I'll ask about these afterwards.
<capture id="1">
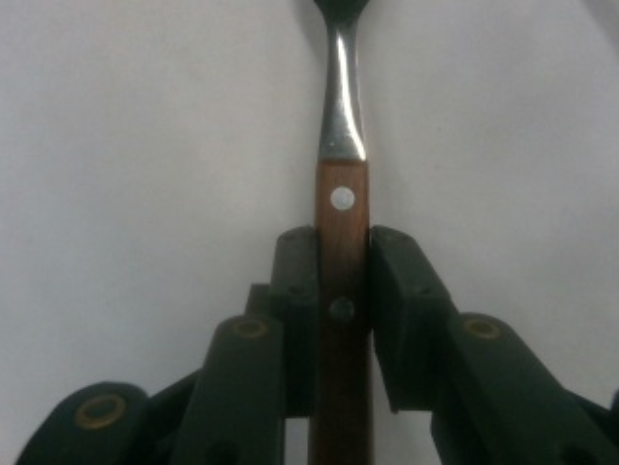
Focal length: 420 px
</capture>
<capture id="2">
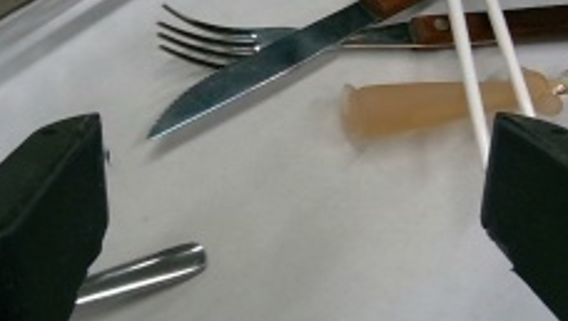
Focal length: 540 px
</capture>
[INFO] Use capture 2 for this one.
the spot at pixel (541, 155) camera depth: 86 millimetres.
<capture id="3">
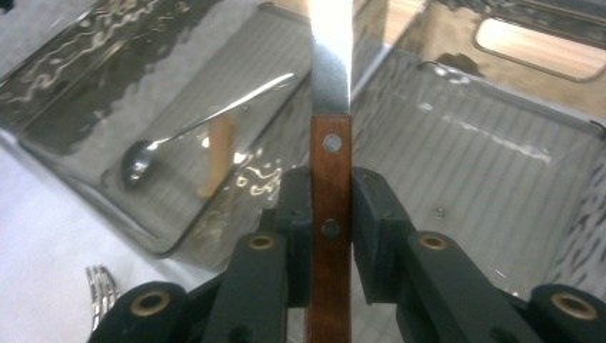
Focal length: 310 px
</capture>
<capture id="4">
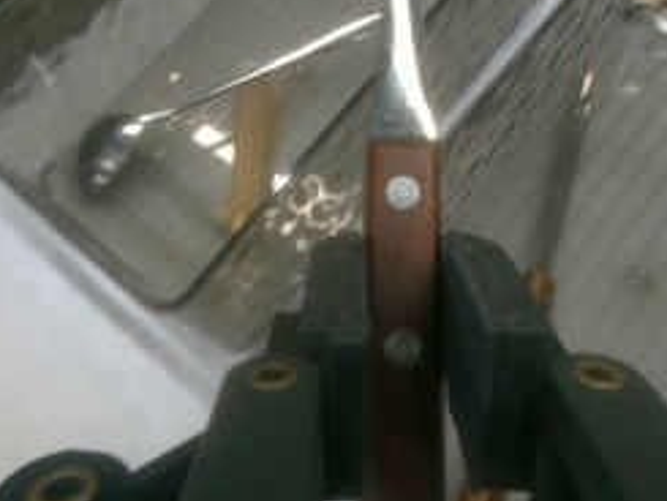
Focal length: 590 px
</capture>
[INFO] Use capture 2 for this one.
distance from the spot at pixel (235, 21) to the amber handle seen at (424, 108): 84 millimetres.
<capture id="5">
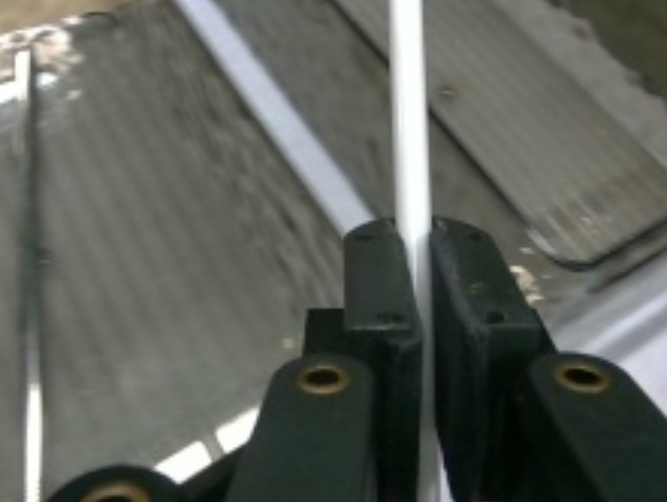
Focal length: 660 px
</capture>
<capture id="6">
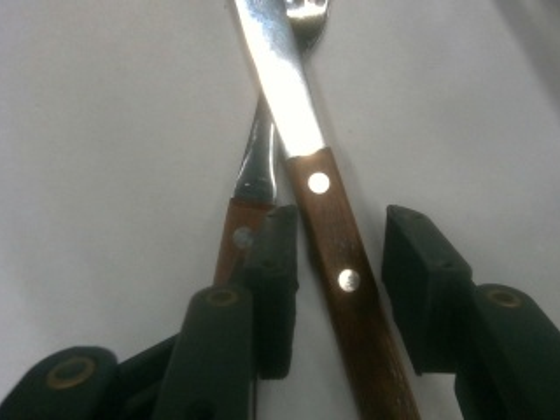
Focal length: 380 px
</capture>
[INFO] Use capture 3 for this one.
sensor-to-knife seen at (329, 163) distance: 86 millimetres.
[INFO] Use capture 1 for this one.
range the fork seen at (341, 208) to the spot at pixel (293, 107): 49 millimetres.
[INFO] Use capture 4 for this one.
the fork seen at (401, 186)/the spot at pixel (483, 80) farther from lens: The spot at pixel (483, 80).
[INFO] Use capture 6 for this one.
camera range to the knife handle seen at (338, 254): 103 millimetres.
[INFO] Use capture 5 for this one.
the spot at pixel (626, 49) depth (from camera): 314 millimetres.
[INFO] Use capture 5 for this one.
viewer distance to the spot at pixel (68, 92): 303 millimetres.
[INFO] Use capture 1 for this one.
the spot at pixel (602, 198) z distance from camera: 125 millimetres.
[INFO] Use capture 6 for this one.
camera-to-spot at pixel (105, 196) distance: 123 millimetres.
